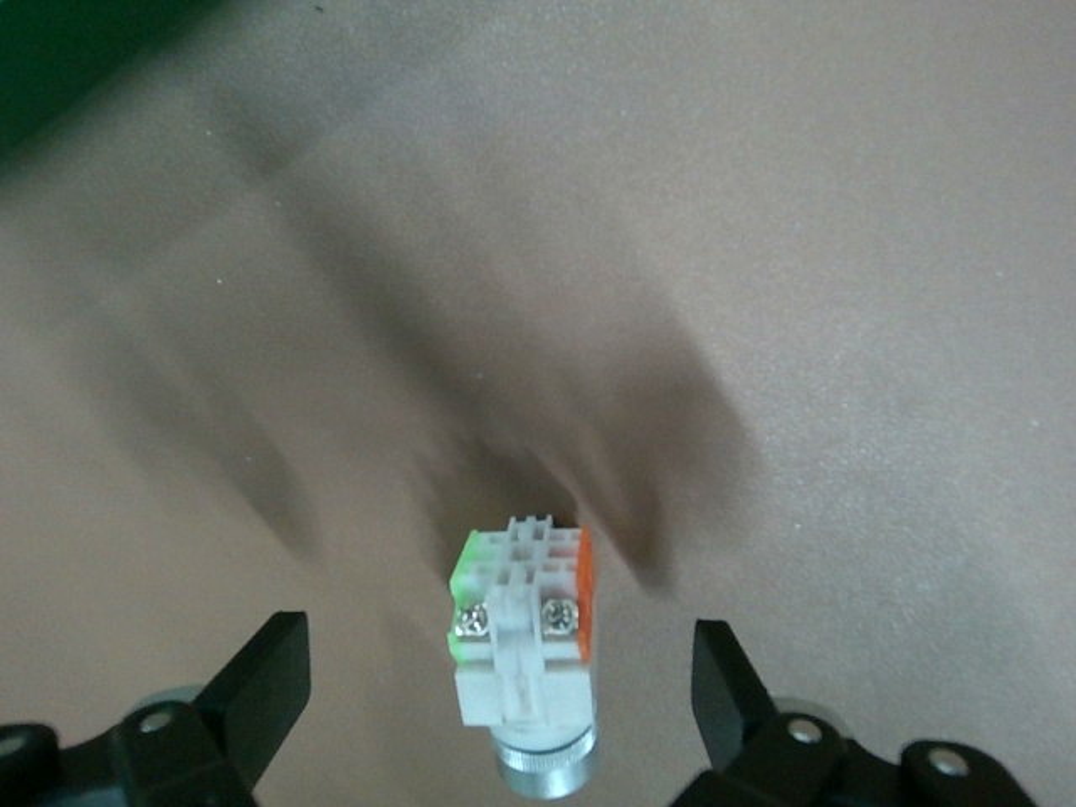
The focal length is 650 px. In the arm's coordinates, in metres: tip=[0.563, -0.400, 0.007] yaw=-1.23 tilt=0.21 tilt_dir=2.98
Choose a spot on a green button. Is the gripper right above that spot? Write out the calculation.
Green button: pixel (525, 648)
Where the gripper would land: (502, 657)
Error right in the picture ≈ 0.009 m
Error up in the picture ≈ 0.018 m
Picture right, in the arm's axes = (cos(yaw), sin(yaw)) = (cos(-1.23), sin(-1.23)) = (0.334, -0.942)
Picture up, in the arm's axes = (-sin(yaw), cos(yaw)) = (0.942, 0.334)
Move = error right * picture right + error up * picture up = 0.009 * (0.334, -0.942) + 0.018 * (0.942, 0.334) = (0.020, -0.002) m
New position = tip + move = (0.563, -0.400) + (0.020, -0.002) = (0.583, -0.402) m
Distance to move = sqrt(0.020^2 + (-0.002)^2) = 0.02010 m
Lined up (within 0.02 m)? 0.02010 >= 0.02, so no
